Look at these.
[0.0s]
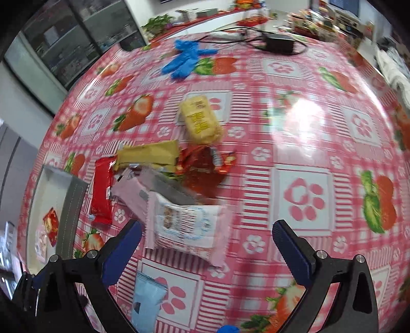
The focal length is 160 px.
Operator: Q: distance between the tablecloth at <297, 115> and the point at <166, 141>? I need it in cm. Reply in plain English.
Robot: Looks like 17.2 centimetres.
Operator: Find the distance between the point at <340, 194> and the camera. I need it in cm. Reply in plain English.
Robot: Somewhere near 12.5 centimetres.
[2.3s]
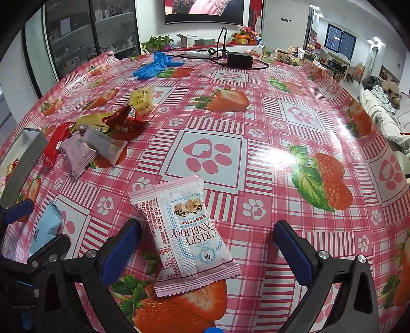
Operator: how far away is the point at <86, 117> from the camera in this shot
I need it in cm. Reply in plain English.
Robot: It's 18.5 centimetres away.
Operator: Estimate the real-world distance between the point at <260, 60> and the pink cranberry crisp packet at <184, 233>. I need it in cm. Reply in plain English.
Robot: I get 52.6 centimetres.
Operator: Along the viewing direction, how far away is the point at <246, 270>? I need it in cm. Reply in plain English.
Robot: It's roughly 9.2 centimetres from the lens.
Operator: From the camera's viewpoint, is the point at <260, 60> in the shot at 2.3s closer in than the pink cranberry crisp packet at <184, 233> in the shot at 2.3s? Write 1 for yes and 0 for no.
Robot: 0
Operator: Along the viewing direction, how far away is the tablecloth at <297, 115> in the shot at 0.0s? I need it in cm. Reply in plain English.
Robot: Its depth is about 17.3 centimetres.
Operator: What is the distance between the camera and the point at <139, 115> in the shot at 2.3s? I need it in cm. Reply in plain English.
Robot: That's 18.6 centimetres.
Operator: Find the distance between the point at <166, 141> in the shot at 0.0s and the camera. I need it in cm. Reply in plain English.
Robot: Somewhere near 18.1 centimetres.
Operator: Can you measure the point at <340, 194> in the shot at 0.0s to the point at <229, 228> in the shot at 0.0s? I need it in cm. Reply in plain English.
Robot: Approximately 12.8 centimetres.
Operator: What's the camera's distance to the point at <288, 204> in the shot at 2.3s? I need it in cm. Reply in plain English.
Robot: It's roughly 12.0 centimetres from the lens.
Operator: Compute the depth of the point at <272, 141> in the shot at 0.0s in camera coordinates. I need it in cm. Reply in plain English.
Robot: 16.6 centimetres.
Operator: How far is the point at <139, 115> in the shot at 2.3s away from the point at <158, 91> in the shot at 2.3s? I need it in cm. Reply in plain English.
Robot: 8.9 centimetres or so.
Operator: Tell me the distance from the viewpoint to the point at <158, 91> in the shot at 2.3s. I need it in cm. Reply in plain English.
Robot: Around 24.1 centimetres.
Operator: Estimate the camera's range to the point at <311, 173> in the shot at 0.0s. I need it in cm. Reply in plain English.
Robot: Somewhere near 14.2 centimetres.
